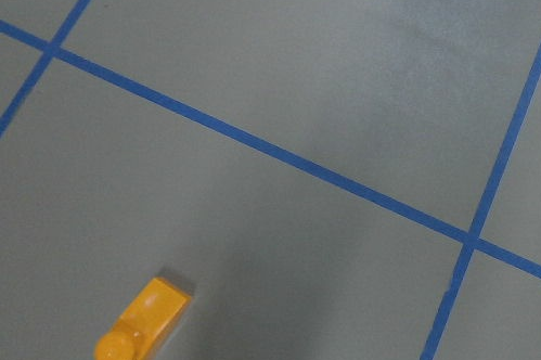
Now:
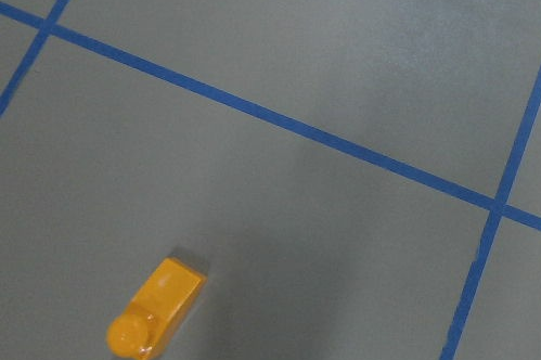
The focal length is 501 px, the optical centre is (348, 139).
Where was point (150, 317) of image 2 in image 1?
[136, 334]
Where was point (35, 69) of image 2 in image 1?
[37, 91]
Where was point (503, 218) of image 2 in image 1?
[476, 251]
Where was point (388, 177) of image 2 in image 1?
[369, 207]
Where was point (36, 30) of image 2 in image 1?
[40, 53]
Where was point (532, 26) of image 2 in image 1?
[510, 70]
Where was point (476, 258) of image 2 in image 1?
[448, 288]
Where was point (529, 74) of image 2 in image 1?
[505, 115]
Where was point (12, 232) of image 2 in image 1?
[7, 246]
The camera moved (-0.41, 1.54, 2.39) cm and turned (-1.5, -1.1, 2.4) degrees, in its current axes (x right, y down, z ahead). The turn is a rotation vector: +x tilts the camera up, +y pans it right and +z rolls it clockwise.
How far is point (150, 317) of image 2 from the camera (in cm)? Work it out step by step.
Match in image 1: (136, 334)
Lens distortion: small
Corrected for the turn = (136, 334) rotated by (1.5, 1.1, -2.4) degrees = (157, 326)
Shift in y = 326 - 317 = 9 px, too small to triangulate
Estimated depth ≈ 33.8 cm
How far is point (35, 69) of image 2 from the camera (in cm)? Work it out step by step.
Match in image 1: (37, 91)
Lens distortion: small
Corrected for the turn = (37, 91) rotated by (1.5, 1.1, -2.4) degrees = (47, 91)
Shift in y = 91 - 69 = 22 px
Pixels from centre = 91 - 139 = -48 px
Depth = (focal length · move down - pixels from centre · move ahead) / shift = (501 · 1.54 - (-48) · 2.39) / 22 = (771.54 - (-114.72)) / 22 = 886.26 / 22 = 40.3 cm
